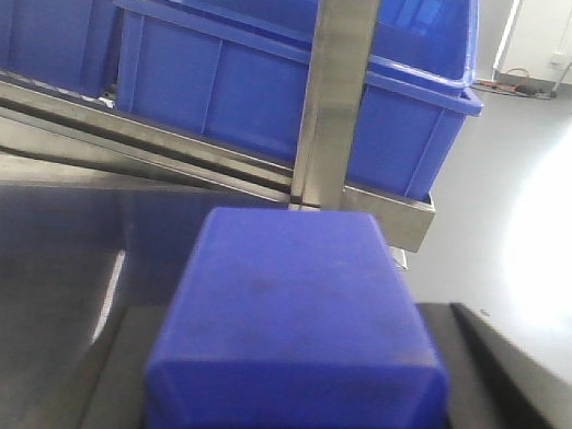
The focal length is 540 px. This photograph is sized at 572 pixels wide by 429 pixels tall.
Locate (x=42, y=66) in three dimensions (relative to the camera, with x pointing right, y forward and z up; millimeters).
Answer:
(-336, 755, 206)

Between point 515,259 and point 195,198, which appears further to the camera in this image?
point 515,259

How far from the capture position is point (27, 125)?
67.9 centimetres

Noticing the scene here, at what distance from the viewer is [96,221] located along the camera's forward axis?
57.9 cm

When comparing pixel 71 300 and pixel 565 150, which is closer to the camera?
pixel 71 300

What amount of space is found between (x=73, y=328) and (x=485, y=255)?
6.064 feet

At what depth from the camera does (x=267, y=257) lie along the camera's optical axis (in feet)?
0.320

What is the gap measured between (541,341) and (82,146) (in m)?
1.467

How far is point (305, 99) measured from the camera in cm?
62.1

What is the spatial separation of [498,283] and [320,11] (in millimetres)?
1548

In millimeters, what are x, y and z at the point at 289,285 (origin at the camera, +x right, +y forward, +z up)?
(1, 90, -12)

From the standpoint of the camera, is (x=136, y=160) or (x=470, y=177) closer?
(x=136, y=160)

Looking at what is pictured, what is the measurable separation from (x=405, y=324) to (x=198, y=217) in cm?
54.5

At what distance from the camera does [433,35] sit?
3.002 feet

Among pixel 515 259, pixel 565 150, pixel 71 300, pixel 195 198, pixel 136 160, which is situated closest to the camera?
pixel 71 300

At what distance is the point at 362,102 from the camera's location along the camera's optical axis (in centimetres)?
67.0

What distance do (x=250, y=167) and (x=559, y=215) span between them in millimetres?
2083

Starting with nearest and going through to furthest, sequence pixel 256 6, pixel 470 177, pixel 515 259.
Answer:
pixel 256 6 < pixel 515 259 < pixel 470 177

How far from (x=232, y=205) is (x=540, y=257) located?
1.751m

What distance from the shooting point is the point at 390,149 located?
705 mm

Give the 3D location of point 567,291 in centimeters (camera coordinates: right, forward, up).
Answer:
(95.7, 189.1, -26.3)

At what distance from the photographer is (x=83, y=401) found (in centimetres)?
8.3

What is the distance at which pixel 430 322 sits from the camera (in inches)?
4.09
